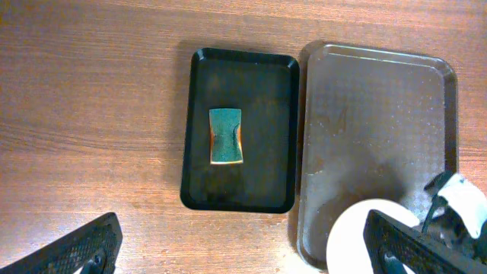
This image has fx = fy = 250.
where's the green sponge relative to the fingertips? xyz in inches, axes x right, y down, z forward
(-1.3, -2.7, 13.0)
